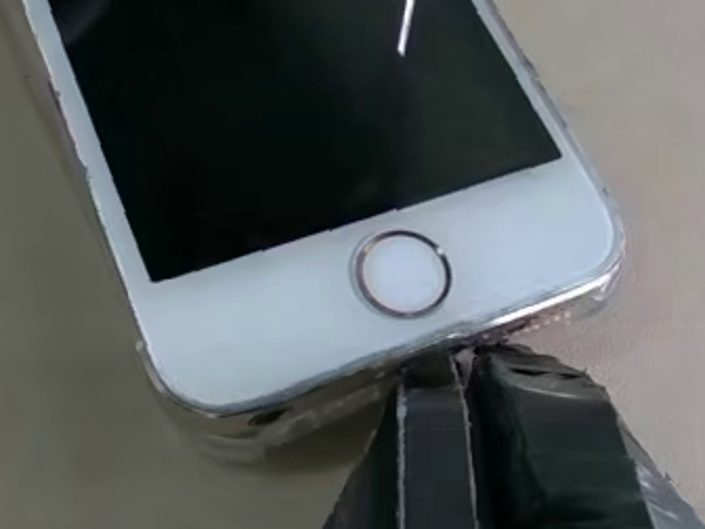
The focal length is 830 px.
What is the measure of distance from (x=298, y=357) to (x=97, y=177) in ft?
0.101

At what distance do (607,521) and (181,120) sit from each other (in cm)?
6.6

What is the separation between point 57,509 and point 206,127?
0.047 m

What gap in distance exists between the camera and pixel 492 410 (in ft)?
0.244

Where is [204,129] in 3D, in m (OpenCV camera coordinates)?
(-0.017, -0.016, 0.099)

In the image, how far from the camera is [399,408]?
74mm

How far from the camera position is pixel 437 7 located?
0.365 feet

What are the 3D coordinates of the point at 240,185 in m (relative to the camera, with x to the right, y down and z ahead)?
(-0.013, -0.009, 0.097)

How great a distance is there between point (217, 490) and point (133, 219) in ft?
0.109

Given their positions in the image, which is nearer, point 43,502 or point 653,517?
point 653,517

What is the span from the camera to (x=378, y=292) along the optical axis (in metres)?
0.094

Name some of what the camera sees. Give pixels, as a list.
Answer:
- clear case (198,416)

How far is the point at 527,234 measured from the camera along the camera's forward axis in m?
0.099

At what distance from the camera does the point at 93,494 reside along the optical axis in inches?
3.73

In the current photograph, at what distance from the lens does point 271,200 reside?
97 millimetres

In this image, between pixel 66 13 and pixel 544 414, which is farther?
pixel 66 13

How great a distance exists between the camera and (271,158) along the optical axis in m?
0.099

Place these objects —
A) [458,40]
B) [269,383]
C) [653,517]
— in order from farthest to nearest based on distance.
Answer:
[458,40], [269,383], [653,517]
